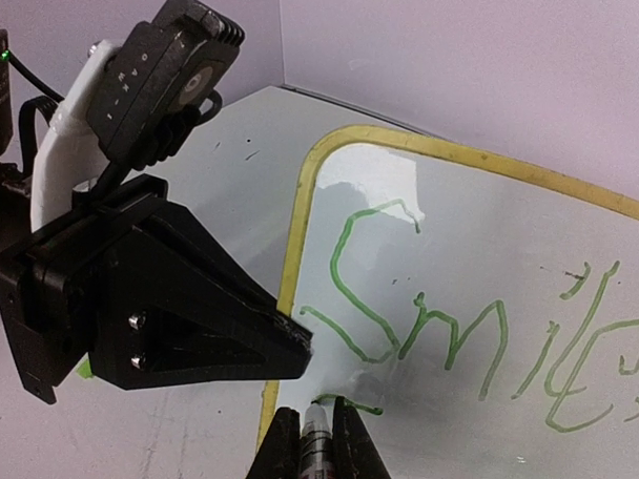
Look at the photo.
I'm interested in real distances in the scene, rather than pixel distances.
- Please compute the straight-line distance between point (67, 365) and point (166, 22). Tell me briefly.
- Roughly 117 millimeters.
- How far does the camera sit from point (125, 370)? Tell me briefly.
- Point (125, 370) sits about 119 millimeters away.
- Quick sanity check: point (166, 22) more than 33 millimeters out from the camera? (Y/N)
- Y
